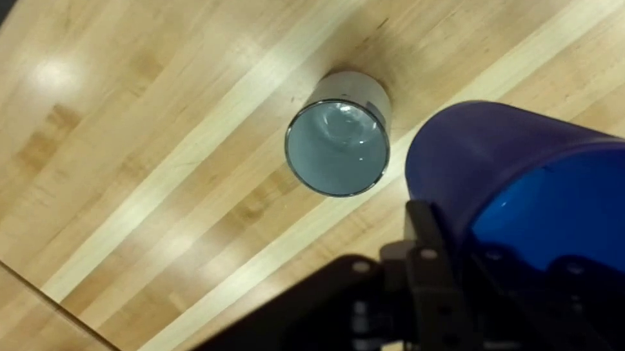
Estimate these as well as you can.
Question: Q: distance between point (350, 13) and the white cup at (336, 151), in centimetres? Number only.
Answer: 12.5

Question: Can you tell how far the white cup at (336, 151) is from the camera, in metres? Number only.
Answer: 0.326

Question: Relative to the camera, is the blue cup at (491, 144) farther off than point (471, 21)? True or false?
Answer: False

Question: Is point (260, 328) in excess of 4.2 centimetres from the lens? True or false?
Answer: True

